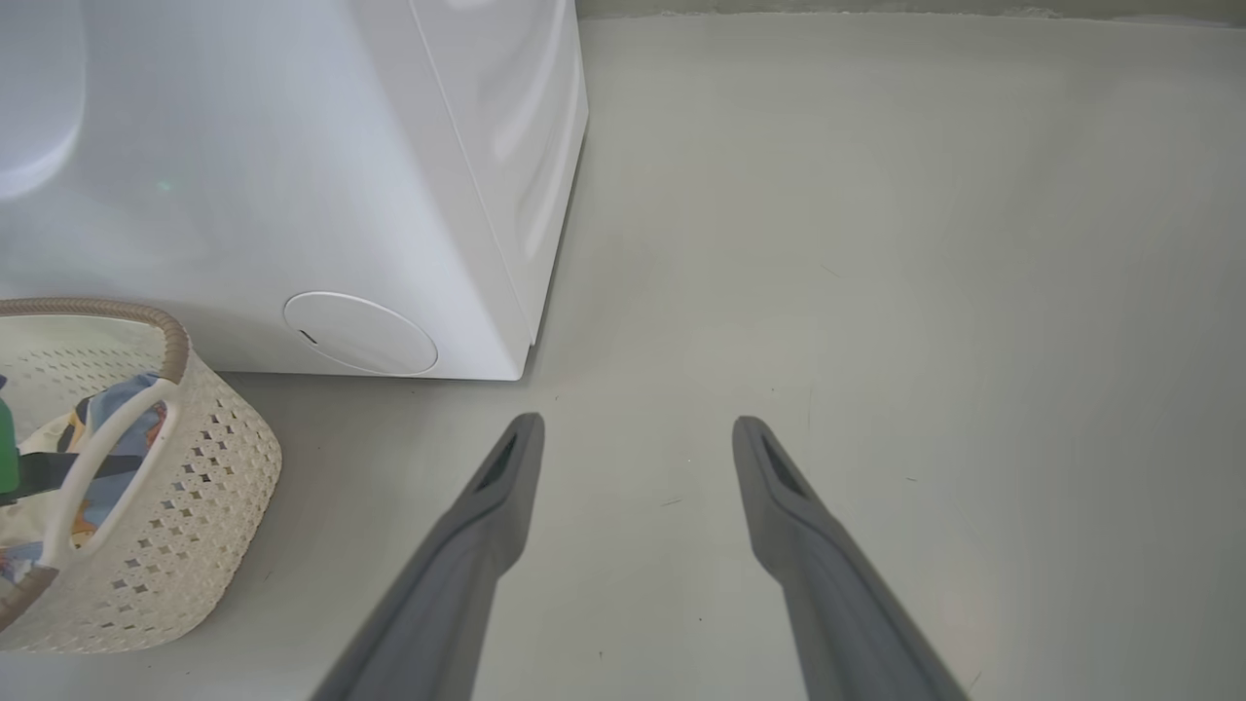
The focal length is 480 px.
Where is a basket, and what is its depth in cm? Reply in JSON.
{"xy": [114, 595], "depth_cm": 25.1}
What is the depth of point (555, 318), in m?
0.445
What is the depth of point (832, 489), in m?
0.335
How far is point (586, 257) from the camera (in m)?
0.486
